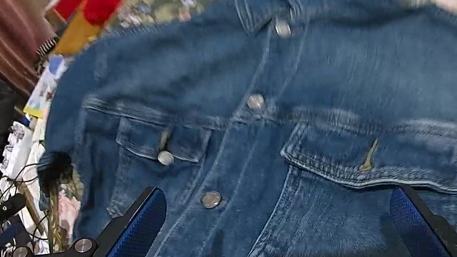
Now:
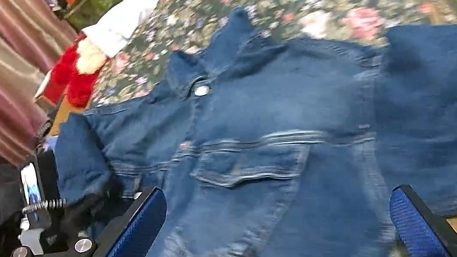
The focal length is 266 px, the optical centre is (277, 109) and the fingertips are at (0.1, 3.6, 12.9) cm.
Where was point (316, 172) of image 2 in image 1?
out of view
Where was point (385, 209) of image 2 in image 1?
out of view
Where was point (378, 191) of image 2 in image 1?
out of view
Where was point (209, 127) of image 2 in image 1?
[300, 84]
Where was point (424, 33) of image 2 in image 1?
out of view
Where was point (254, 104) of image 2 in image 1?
[377, 69]
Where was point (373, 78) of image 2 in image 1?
out of view
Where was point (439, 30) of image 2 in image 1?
out of view
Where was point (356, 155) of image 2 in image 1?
out of view
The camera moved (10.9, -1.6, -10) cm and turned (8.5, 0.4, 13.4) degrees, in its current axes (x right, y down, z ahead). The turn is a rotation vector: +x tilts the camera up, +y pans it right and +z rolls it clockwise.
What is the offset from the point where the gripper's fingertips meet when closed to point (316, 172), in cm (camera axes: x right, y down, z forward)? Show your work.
Same point in image 1: out of view, so can't triangulate
Estimated depth: about 22.1 cm
Right of the camera: about 3.3 cm
Down from the camera: about 5.4 cm
Offset = (right, down, depth) - fingertips = (3.3, 5.4, 22.1) - (0.1, 3.6, 12.9) = (3.2, 1.8, 9.2) cm
Between the fingers? no
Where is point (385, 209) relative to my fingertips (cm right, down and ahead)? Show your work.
Same point in image 1: out of view, so can't triangulate
Estimated depth: about 16.5 cm
Right of the camera: about 7.5 cm
Down from the camera: about 6.9 cm
Offset = (right, down, depth) - fingertips = (7.5, 6.9, 16.5) - (0.1, 3.6, 12.9) = (7.4, 3.3, 3.6) cm
Between the fingers? no
